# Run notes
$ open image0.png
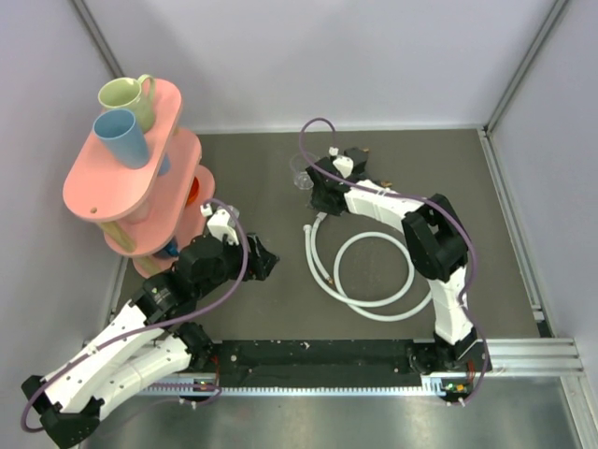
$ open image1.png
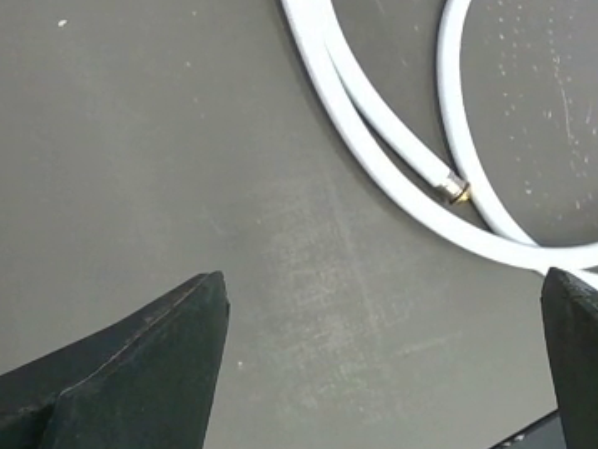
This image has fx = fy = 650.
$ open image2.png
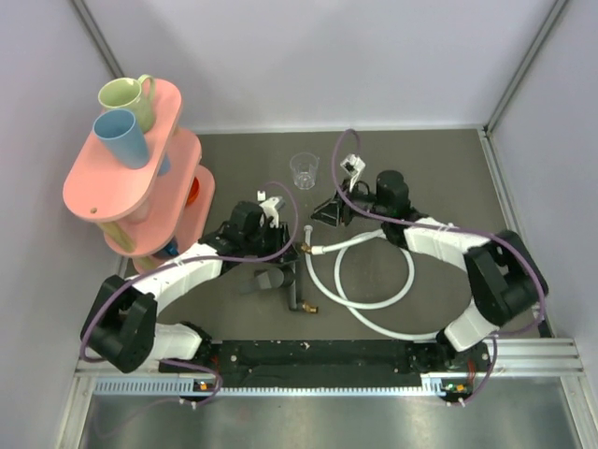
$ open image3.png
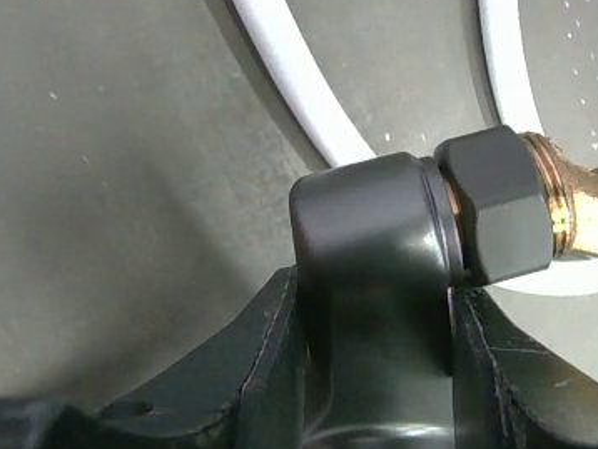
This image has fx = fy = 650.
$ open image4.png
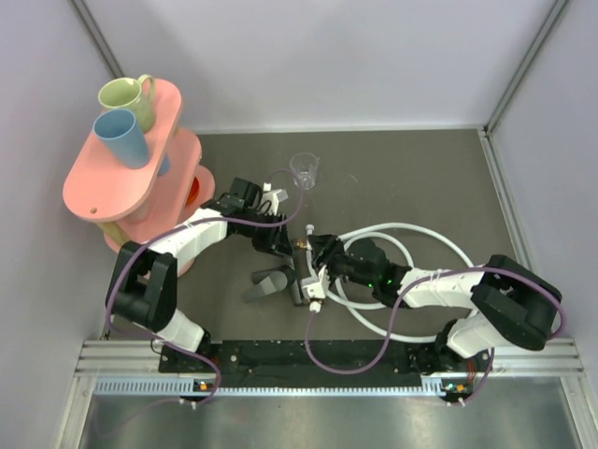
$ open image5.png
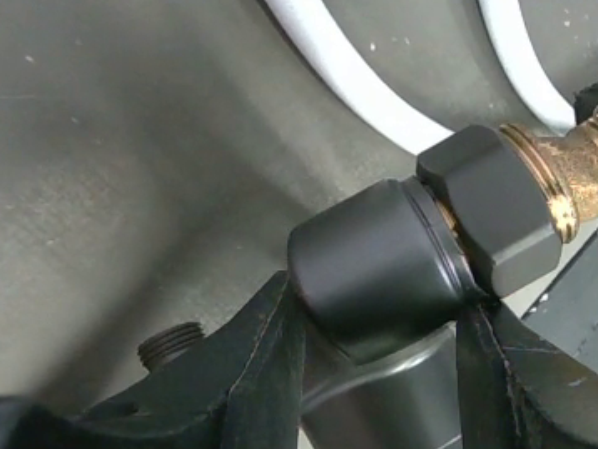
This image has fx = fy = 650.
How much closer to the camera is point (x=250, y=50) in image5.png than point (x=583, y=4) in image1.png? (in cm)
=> 23.8
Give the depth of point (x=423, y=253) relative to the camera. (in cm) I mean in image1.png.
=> 37.3
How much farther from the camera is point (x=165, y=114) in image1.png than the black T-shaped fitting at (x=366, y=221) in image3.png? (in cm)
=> 21.9
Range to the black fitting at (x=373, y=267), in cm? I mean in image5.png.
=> 11.4
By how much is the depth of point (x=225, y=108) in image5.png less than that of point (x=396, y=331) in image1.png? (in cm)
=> 16.0
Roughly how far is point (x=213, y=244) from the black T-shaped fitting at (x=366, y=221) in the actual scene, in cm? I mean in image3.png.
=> 10.6
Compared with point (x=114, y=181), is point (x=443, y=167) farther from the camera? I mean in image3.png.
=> nope
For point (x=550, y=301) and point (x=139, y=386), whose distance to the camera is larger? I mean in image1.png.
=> point (x=550, y=301)
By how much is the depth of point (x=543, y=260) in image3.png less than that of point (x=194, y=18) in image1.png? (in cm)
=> 22.9
